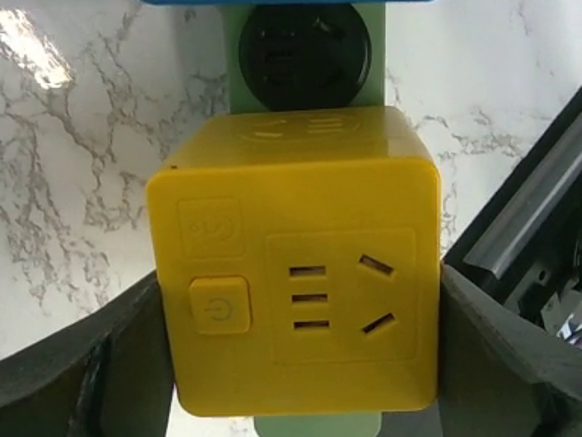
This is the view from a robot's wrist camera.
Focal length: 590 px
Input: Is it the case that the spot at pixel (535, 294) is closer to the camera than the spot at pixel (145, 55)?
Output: No.
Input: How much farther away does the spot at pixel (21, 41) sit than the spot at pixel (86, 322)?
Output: Roughly 5.0 centimetres.
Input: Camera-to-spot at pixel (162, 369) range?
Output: Roughly 12.6 centimetres.
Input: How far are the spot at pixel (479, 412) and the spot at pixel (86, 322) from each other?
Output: Roughly 7.1 centimetres.
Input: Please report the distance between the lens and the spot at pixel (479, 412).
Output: Roughly 10.4 centimetres.
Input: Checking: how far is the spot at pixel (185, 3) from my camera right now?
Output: Roughly 10.7 centimetres.
